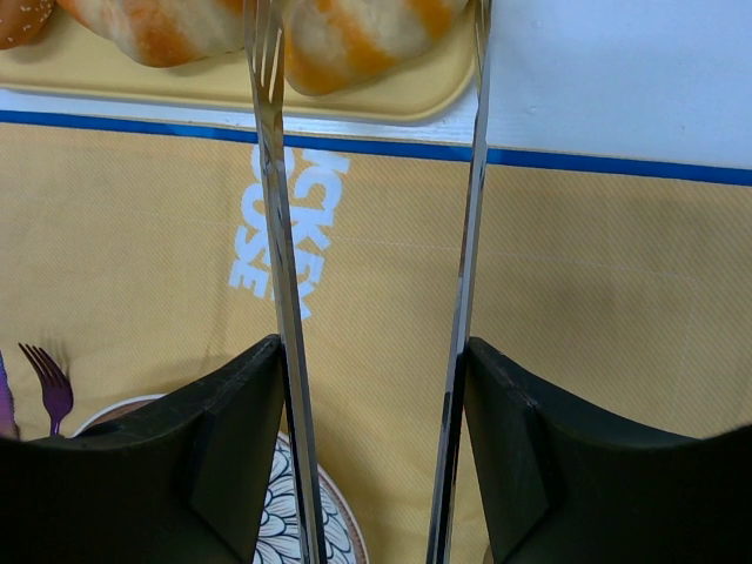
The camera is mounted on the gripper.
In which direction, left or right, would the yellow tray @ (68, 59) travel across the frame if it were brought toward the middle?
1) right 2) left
1

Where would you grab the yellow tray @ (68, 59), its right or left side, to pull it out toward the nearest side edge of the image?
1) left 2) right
1

